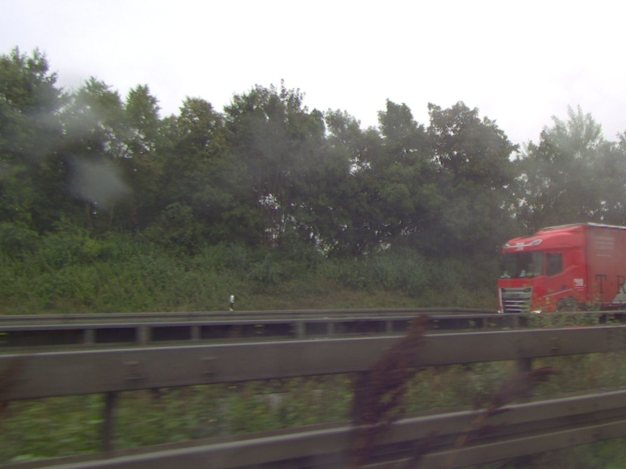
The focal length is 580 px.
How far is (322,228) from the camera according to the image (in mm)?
32113

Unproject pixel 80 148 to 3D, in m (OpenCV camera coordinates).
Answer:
(-10.53, -3.76, 28.51)

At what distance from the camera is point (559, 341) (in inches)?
149

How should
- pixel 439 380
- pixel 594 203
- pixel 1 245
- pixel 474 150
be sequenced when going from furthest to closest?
pixel 594 203
pixel 474 150
pixel 1 245
pixel 439 380

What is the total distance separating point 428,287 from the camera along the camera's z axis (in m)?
30.1

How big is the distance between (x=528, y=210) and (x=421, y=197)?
1126 cm

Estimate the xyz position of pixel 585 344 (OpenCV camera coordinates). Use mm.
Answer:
(1926, 743, 3868)

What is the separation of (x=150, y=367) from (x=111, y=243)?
2530 centimetres

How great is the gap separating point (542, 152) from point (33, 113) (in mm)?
32860

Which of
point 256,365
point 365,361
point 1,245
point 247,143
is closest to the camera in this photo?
point 365,361

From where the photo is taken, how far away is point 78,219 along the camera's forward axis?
28462mm

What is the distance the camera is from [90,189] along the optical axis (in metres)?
29.6

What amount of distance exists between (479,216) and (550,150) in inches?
453

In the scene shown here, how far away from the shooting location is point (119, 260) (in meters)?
26.4

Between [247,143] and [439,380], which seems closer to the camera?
[439,380]

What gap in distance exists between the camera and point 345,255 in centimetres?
3314

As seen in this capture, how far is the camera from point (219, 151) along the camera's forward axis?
30.9 m

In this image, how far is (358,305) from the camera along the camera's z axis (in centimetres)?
2855

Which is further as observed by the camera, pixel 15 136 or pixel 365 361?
pixel 15 136

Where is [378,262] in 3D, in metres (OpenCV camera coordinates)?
(3.58, 1.47, 31.39)

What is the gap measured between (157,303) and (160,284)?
5.93ft

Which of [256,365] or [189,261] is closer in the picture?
[256,365]

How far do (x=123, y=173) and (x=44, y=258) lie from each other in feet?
24.6
